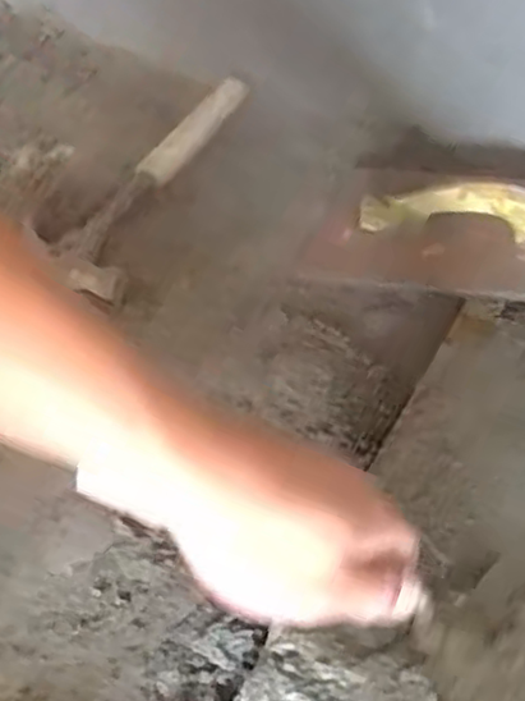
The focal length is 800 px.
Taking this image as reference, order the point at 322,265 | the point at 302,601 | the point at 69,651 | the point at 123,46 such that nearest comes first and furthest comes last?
the point at 302,601 → the point at 69,651 → the point at 322,265 → the point at 123,46

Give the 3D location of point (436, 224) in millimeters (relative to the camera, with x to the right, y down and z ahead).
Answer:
(154, -111, 688)

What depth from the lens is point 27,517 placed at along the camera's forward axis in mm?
595

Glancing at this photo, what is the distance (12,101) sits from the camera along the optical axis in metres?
0.936

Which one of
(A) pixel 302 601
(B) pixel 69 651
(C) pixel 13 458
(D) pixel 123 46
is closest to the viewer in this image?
(A) pixel 302 601

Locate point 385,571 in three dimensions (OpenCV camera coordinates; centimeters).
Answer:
(5.4, 9.6, 34.5)

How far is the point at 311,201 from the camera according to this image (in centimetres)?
79.7

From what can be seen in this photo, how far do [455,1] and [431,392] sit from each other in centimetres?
38.9

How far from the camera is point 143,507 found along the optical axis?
1.094ft

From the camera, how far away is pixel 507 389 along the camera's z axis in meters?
0.588

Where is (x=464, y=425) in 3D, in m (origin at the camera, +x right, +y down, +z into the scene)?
(0.148, 0.055, 0.572)

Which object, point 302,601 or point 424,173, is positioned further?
point 424,173

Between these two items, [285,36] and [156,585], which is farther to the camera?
[285,36]

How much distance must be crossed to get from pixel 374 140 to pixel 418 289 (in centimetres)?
24.2

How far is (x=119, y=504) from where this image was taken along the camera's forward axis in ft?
1.164

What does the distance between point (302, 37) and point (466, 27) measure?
8.08 inches

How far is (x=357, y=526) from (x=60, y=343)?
140 mm

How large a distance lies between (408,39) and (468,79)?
7.5 cm

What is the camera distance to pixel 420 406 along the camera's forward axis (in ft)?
1.915

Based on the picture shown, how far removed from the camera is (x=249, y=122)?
84.7cm

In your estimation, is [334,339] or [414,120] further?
[414,120]

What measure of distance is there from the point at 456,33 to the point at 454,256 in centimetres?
23.6

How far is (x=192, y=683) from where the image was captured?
20.23 inches
